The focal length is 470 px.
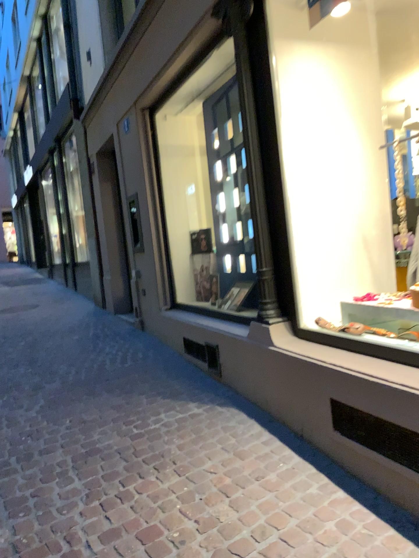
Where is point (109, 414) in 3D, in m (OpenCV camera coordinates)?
(-0.67, 0.96, 3.15)

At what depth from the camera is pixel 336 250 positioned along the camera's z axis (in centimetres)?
291

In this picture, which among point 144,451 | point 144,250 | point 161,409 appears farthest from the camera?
point 144,250

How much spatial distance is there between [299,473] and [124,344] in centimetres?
294

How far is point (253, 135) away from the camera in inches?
111

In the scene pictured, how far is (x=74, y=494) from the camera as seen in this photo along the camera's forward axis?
226 cm

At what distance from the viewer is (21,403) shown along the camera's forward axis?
11.5 feet

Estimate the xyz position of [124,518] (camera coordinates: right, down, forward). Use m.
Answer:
(-0.37, 1.08, 2.05)

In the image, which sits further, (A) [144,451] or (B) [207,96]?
(B) [207,96]

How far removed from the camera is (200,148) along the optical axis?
4.89m

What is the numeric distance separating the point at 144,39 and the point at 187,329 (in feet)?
8.48

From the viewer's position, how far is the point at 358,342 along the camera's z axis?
2.31m

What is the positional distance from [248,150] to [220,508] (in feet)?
6.41

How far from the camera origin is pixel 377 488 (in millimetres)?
2033

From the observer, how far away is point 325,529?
6.07 ft

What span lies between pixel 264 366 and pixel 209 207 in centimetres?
222

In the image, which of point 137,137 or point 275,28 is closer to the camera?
point 275,28

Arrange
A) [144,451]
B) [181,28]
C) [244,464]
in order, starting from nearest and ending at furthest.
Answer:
[244,464]
[144,451]
[181,28]

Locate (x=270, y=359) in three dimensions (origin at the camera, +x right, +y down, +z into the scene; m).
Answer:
(0.37, 0.52, 2.78)

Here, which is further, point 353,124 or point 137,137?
point 137,137

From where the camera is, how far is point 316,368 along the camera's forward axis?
237 centimetres

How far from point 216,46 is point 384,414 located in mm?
2706

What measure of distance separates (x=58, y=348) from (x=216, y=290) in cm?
176
